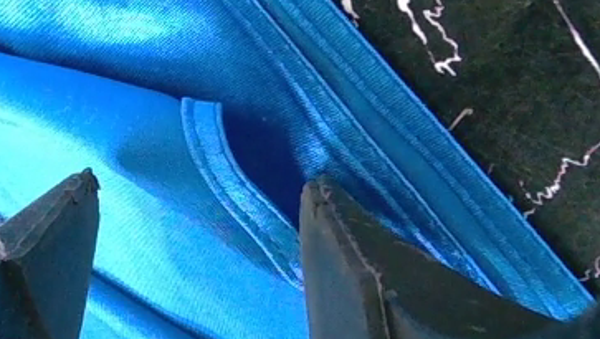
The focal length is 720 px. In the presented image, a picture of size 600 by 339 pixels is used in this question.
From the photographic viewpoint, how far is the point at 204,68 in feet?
0.509

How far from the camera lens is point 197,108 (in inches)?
6.03

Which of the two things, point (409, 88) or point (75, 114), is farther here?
point (75, 114)

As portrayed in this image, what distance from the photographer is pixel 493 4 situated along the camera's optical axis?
117 mm

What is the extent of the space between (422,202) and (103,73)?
85 millimetres

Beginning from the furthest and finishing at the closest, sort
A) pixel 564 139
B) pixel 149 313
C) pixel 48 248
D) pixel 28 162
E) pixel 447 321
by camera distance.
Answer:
pixel 149 313
pixel 28 162
pixel 564 139
pixel 48 248
pixel 447 321

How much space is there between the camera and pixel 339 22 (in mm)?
131

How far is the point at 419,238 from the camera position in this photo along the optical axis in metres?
0.149

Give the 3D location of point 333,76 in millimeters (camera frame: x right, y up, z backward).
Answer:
(6, 18, -137)

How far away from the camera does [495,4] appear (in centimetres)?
11.7

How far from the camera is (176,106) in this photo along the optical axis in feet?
0.513

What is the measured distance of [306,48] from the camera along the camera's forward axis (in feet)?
0.449

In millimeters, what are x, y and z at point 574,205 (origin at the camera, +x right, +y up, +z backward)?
(48, -6, -131)

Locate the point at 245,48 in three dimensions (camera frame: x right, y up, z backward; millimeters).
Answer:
(-11, 25, -145)

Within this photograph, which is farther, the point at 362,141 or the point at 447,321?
the point at 362,141

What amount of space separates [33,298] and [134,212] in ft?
0.336

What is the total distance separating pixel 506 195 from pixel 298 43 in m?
0.048

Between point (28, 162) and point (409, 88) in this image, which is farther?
point (28, 162)

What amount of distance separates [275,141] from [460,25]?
4.9 centimetres

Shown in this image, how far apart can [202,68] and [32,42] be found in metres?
0.057

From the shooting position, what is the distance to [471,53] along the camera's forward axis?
0.124 metres

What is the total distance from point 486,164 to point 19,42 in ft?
0.409

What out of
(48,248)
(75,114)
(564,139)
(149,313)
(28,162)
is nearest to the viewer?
(48,248)
